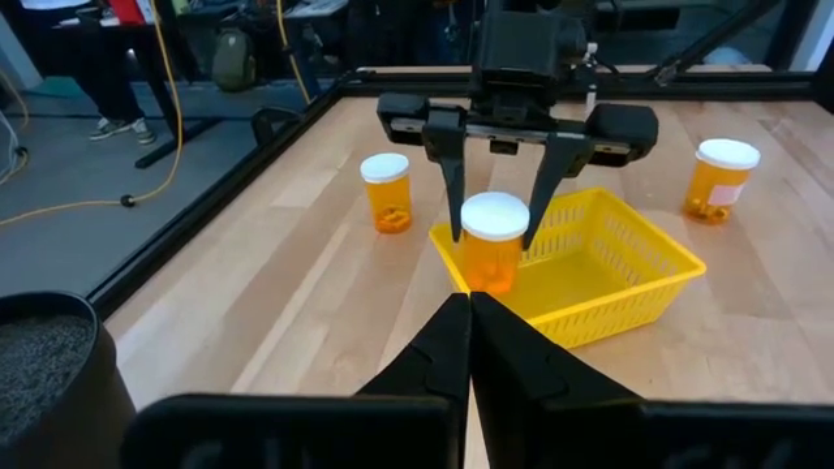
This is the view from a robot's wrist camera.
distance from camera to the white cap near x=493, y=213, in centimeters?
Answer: Maybe 27.6 centimeters.
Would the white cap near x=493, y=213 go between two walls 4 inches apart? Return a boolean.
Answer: True
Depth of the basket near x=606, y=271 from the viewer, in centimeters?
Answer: 33.7 centimeters, roughly.
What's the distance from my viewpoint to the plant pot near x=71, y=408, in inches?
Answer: Its depth is about 7.0 inches.
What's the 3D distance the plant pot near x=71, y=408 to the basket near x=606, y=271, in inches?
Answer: roughly 13.4 inches
